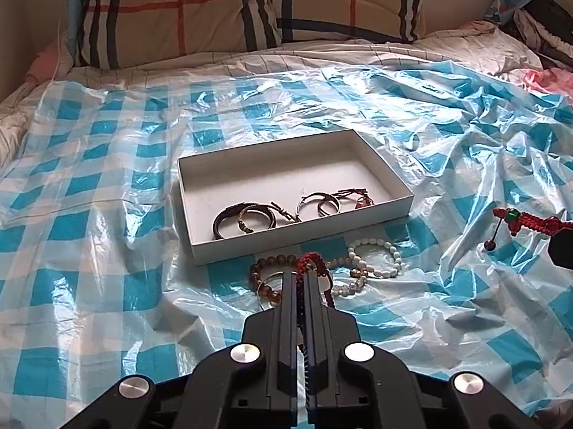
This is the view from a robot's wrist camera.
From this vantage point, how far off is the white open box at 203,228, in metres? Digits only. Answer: 0.447
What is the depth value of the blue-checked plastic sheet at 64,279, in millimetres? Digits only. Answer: 342
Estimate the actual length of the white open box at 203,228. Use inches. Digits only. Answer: 12.0
